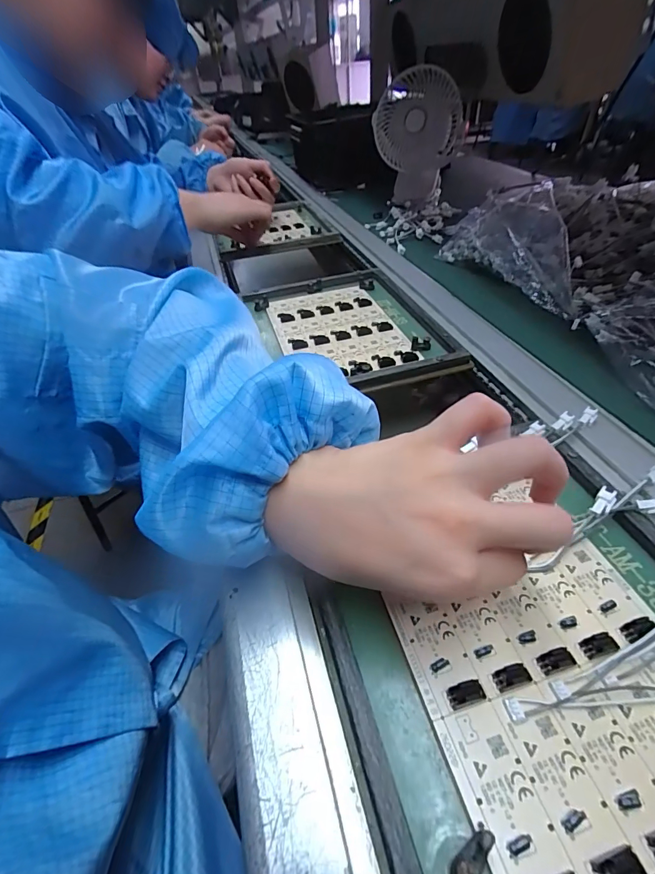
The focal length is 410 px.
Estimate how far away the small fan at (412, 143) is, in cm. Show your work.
Edge pixels: (454, 81), (392, 200)
Physical size ~ 25.2 cm
Size in the image = sqrt((454 - 392)**2 + (200 - 81)**2) = 134 px
Depth = focal length * physical size / size in the image = 410 * 25.2 / 134 = 77.1 cm
